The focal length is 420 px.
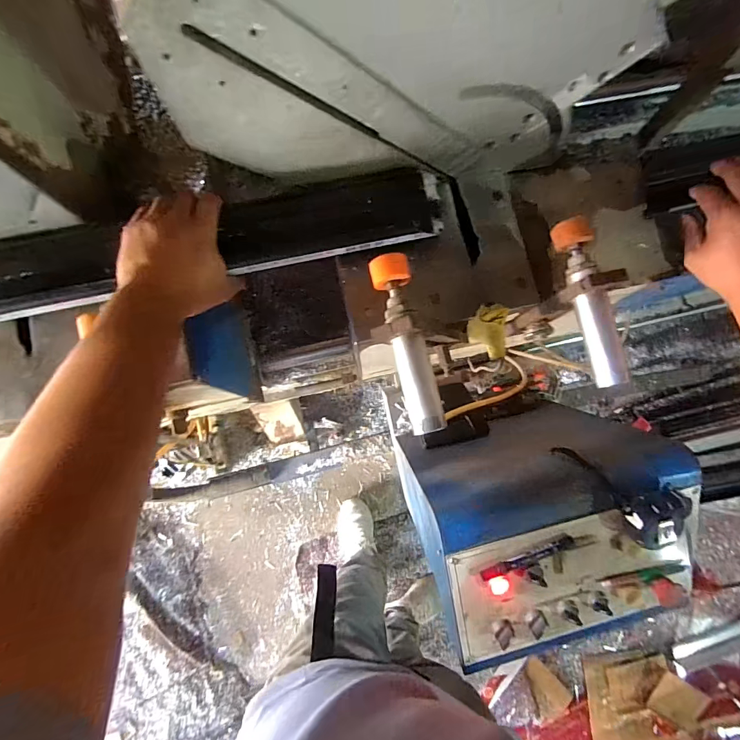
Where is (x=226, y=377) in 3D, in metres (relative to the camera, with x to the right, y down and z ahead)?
(-0.214, 0.012, 0.653)

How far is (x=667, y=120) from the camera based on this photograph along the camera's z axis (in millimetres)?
773

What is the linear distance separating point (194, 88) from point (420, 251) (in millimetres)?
274

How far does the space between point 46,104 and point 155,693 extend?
158.1 cm

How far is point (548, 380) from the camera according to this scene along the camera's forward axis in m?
0.941

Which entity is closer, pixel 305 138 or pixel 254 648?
pixel 305 138

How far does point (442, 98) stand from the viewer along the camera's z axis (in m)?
0.399

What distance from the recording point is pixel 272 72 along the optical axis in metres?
0.337

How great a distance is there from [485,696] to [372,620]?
93.6 centimetres

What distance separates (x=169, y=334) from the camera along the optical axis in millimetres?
400

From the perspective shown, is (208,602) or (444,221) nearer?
(444,221)

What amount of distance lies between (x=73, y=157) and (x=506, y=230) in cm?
49.8

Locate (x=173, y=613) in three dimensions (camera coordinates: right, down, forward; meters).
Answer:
(-0.613, 0.767, 1.354)

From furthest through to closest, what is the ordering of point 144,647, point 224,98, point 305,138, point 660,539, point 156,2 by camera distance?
point 144,647 > point 660,539 > point 305,138 > point 224,98 > point 156,2

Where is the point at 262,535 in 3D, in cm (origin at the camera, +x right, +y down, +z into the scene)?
(-35.0, 55.1, 140.9)

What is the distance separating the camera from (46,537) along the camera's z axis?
0.758 ft

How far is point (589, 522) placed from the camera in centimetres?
52.8

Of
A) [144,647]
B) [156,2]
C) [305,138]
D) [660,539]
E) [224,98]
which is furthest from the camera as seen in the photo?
[144,647]

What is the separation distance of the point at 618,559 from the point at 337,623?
0.418 m

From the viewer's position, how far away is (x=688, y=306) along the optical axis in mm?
882

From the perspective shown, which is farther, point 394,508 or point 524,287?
point 394,508

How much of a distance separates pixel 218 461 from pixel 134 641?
23.59 inches

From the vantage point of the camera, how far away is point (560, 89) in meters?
0.418
